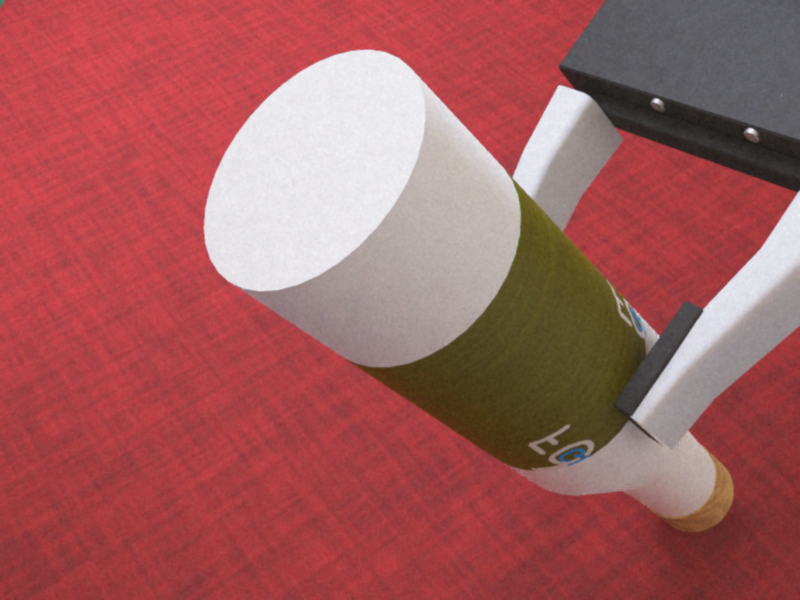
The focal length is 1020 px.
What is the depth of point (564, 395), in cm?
25.8
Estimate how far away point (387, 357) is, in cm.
23.1
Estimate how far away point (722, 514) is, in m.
0.370
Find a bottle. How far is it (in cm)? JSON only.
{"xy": [444, 283], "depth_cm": 21.6}
